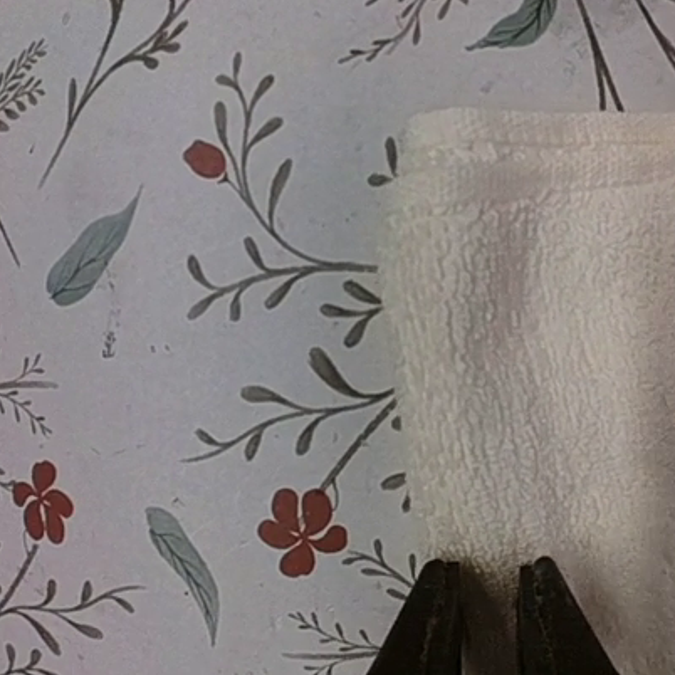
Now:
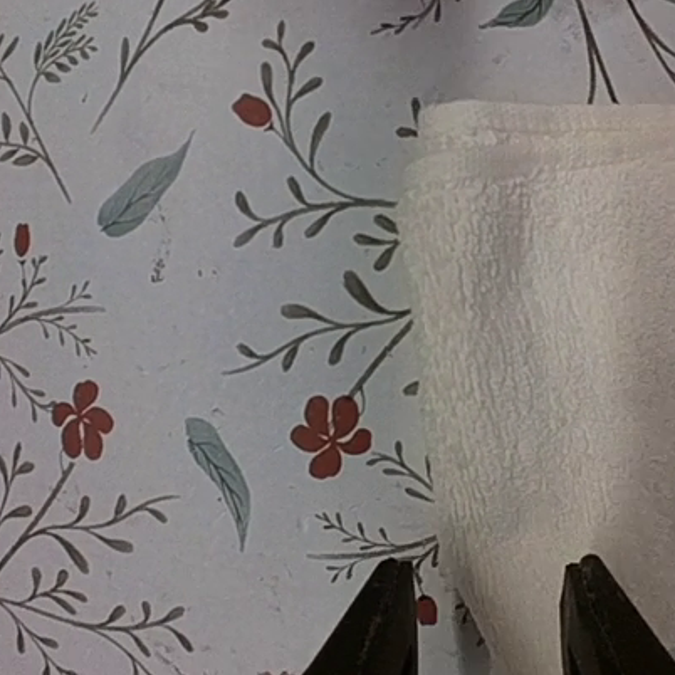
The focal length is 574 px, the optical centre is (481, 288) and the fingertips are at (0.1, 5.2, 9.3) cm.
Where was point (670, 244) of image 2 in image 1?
out of view
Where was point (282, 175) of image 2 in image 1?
[239, 235]
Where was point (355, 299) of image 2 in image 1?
[323, 381]
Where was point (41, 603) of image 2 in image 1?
out of view
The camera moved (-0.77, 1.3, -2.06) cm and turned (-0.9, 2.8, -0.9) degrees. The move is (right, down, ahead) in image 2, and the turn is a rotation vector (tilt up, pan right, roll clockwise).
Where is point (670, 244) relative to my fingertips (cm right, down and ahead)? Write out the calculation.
Same point in image 1: out of view, so can't triangulate
Depth by eye ≈ 13.0 cm
Right of the camera ≈ 4.5 cm
Down from the camera ≈ -1.0 cm
Offset = (right, down, depth) - fingertips = (4.5, -1.0, 13.0) - (0.1, 5.2, 9.3) = (4.4, -6.2, 3.7) cm
Between the fingers? no
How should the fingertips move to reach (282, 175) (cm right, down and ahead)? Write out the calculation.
Same point in image 1: (239, 235)
Lens distortion: noticeable, but triangulation still works here
Without the rotation = (239, 235) rotated by (0.9, -2.8, 0.9) degrees = (206, 220)
Disparity in x = 206 - 282 = -76 px
Pixels from centre = 206 - 481 = -275 px
Depth = (focal length * move right - pixels from centre * move ahead) / disparity = (574 * (-0.77) - (-275) * (-2.06)) / (-76) = (-441.98 - 566.5) / (-76) = -1008.48 / (-76) = 13.3 cm
Right of the camera ≈ -4.9 cm
Down from the camera ≈ -2.8 cm
Offset = (right, down, depth) - fingertips = (-4.9, -2.8, 13.3) - (0.1, 5.2, 9.3) = (-5.0, -8.0, 4.0) cm
Between the fingers? no
